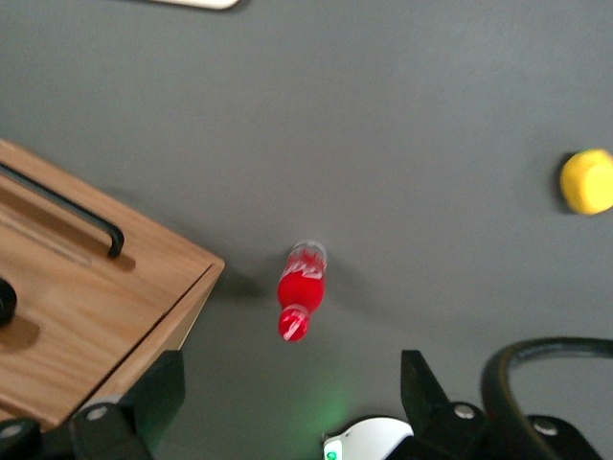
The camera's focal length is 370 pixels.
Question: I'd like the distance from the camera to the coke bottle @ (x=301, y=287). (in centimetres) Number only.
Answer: 39.3

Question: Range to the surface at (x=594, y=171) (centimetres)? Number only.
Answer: 43.1

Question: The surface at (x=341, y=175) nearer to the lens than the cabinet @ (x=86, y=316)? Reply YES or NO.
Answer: NO

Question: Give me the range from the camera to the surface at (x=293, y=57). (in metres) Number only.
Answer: 0.448

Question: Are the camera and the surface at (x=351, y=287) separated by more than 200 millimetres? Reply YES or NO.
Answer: YES

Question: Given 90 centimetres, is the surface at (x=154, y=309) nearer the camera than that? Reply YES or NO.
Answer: YES

